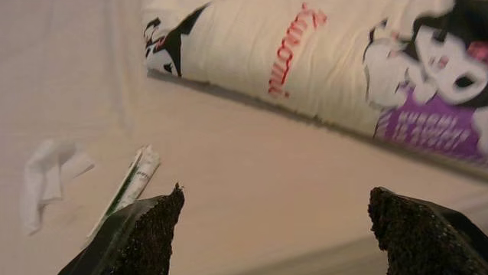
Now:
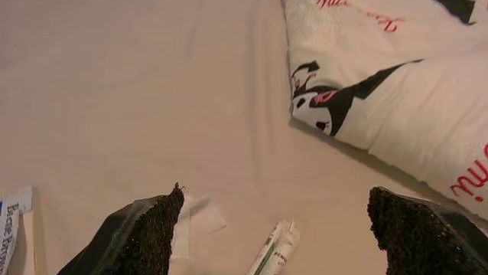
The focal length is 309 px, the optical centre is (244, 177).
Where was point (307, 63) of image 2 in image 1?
[153, 20]
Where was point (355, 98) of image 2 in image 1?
[182, 35]
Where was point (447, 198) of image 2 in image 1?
[273, 105]
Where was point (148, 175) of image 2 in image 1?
[15, 140]
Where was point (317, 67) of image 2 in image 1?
[159, 22]
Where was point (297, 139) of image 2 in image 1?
[153, 86]
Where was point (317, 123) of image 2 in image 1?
[164, 67]
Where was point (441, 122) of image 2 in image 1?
[246, 40]
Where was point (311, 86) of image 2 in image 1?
[156, 39]
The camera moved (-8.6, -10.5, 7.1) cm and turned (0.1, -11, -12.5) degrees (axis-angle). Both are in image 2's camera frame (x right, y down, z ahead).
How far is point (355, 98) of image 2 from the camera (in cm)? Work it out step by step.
Match in image 1: (182, 35)
Lens distortion: small
Without the rotation = (182, 35) rotated by (-0.1, 11, 12.5) degrees = (273, 34)
Disparity in x = 273 - 355 = -82 px
Pixels from centre = 273 - 244 = 29 px
Depth = (focal length * move right - pixels from centre * move ahead) / disparity = (309 * (-8.6) - 29 * 7.1) / (-82) = (-2657.4 - 205.9) / (-82) = -2863.3 / (-82) = 34.9 cm
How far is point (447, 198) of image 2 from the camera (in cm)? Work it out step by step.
Match in image 1: (273, 105)
Lens distortion: small
Without the rotation = (273, 105) rotated by (-0.1, 11, 12.5) degrees = (350, 117)
Disparity in x = 350 - 447 = -97 px
Pixels from centre = 350 - 244 = 106 px
Depth = (focal length * move right - pixels from centre * move ahead) / disparity = (309 * (-8.6) - 106 * 7.1) / (-97) = (-2657.4 - 752.6) / (-97) = -3410 / (-97) = 35.2 cm
